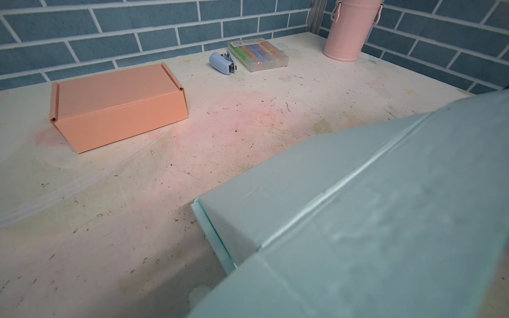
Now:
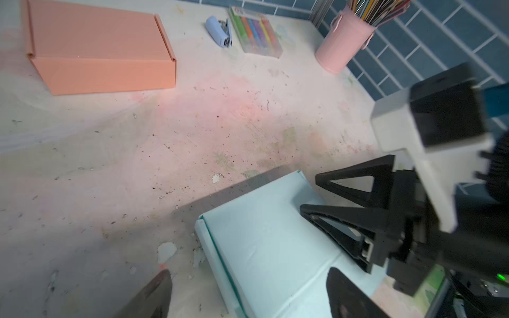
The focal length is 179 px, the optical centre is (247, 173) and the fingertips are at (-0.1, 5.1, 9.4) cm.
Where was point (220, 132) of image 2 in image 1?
[242, 144]
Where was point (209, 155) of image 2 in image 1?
[234, 170]
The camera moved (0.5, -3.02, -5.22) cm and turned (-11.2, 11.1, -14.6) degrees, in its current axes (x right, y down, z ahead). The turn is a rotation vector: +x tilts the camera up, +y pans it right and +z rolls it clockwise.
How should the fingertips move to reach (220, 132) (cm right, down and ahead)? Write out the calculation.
Same point in image 1: (242, 144)
Lens distortion: small
Corrected for the turn = (242, 144) rotated by (11.2, -11.1, 14.6) degrees = (219, 101)
Parallax in y = 101 - 132 = -31 px
Pixels from centre = 101 - 173 = -72 px
Depth = (focal length · move down - pixels from centre · move ahead) / parallax = (179 · (-3.02) - (-72) · (-5.22)) / (-31) = (-540.58 - 375.84) / (-31) = -916.42 / (-31) = 29.6 cm
Right of the camera ≈ -4.5 cm
Down from the camera ≈ -6.3 cm
From the fingertips = (right, down, depth) - fingertips = (-4.5, -6.3, 29.6) - (-0.1, 5.1, 9.4) = (-4.4, -11.4, 20.2) cm
If I closed now, would that point be between the fingertips? no
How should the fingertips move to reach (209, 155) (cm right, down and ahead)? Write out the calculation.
Same point in image 1: (234, 170)
Lens distortion: small
Corrected for the turn = (234, 170) rotated by (11.2, -11.1, 14.6) degrees = (204, 126)
Parallax in y = 126 - 155 = -29 px
Pixels from centre = 126 - 173 = -47 px
Depth = (focal length · move down - pixels from centre · move ahead) / parallax = (179 · (-3.02) - (-47) · (-5.22)) / (-29) = (-540.58 - 245.34) / (-29) = -785.92 / (-29) = 27.1 cm
Right of the camera = (x - centre x) · depth / focal length = (209 - 247) · 27.1 / 179 = -5.8 cm
Down from the camera = (y - centre y) · depth / focal length = (155 - 173) · 27.1 / 179 = -2.7 cm
From the fingertips = (right, down, depth) - fingertips = (-5.8, -2.7, 27.1) - (-0.1, 5.1, 9.4) = (-5.7, -7.8, 17.7) cm
If I closed now, would that point be between the fingertips? no
